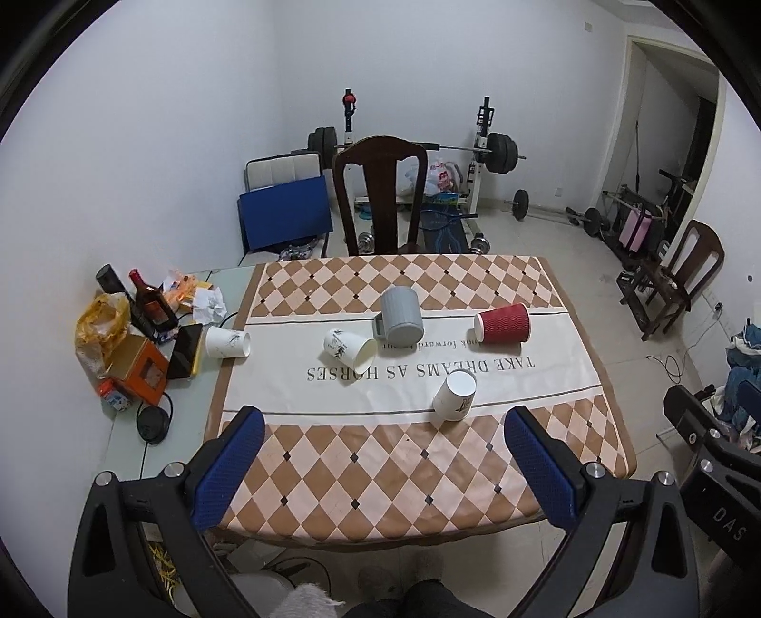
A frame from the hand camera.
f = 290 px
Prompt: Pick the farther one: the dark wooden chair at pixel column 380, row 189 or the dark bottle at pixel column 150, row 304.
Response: dark wooden chair

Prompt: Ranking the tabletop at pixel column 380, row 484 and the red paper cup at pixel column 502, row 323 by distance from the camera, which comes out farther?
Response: red paper cup

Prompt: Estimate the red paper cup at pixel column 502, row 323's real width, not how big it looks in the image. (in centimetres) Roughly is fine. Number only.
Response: 7

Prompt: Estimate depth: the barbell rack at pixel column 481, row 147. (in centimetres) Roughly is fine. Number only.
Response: 174

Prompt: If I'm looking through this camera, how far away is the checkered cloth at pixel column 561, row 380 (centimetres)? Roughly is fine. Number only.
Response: 52

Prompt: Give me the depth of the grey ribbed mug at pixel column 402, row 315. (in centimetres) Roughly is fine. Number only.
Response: 54

